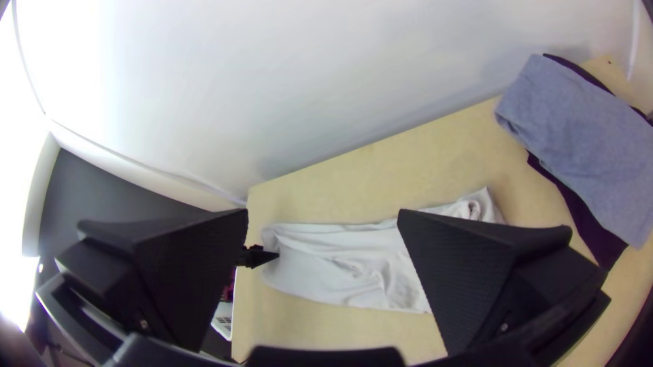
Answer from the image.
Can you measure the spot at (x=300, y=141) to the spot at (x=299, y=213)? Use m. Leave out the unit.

0.217

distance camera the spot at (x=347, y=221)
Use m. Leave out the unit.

0.501

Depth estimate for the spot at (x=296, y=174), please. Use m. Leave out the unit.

0.716

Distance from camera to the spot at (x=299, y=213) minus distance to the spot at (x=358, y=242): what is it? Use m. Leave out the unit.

0.179

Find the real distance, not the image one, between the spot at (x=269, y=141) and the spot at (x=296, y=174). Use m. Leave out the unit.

0.136

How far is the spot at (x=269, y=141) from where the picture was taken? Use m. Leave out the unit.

0.715

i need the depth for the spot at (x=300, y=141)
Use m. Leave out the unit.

0.707

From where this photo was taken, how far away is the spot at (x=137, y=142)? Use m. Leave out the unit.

0.756

